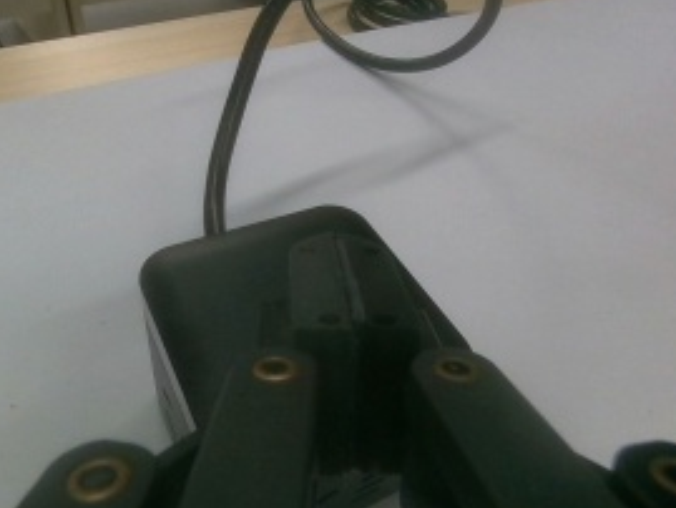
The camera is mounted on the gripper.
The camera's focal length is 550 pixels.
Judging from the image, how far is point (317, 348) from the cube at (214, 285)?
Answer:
Looks like 4.9 centimeters.
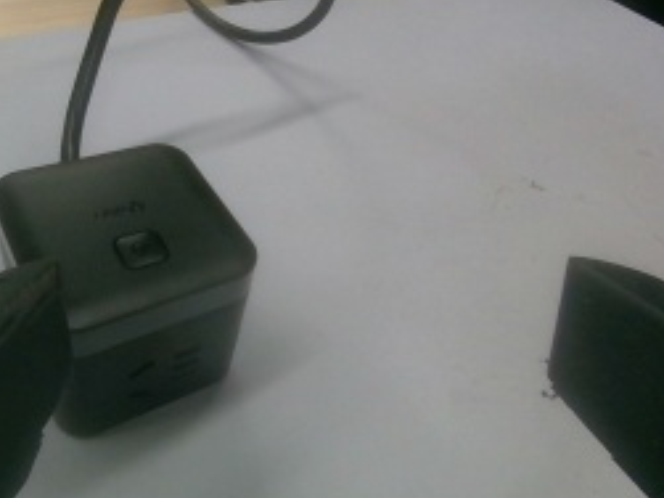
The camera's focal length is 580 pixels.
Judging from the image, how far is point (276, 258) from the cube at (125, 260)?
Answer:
Looks like 9.9 centimeters.
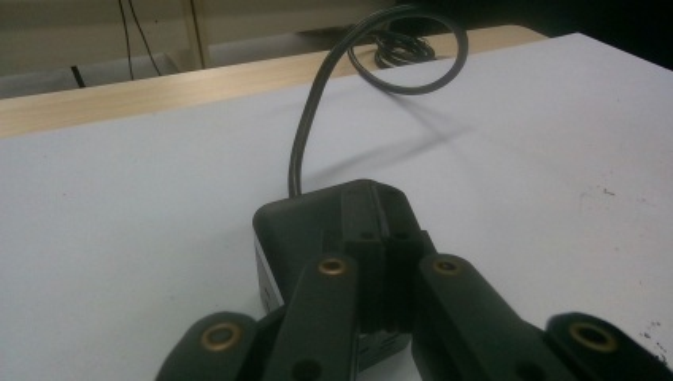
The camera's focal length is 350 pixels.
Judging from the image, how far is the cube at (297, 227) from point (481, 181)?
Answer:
Looks like 17.0 centimeters.
